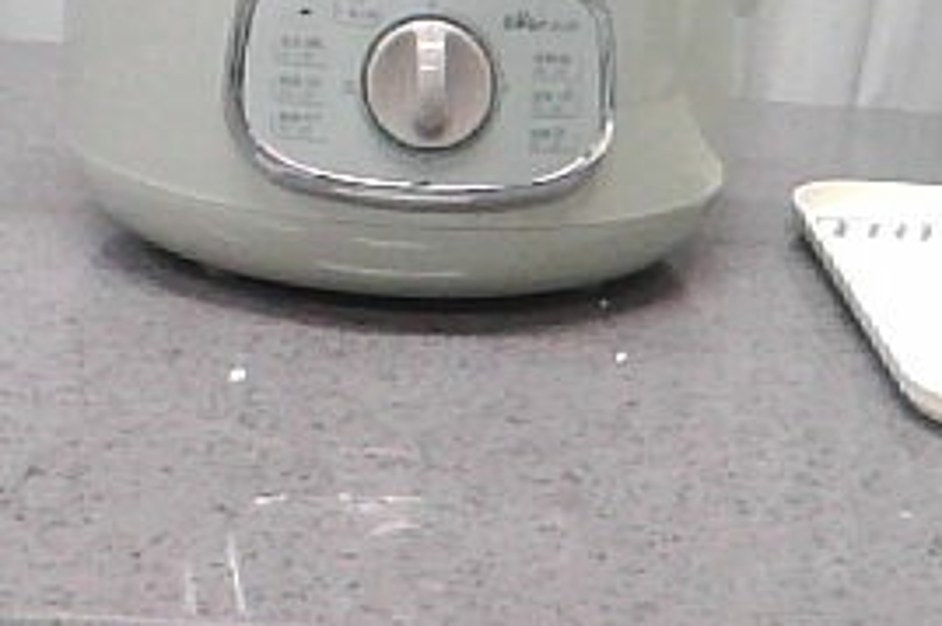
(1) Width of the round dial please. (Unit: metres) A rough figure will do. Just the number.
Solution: 0.04
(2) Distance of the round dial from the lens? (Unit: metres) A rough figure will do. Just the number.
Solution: 0.51
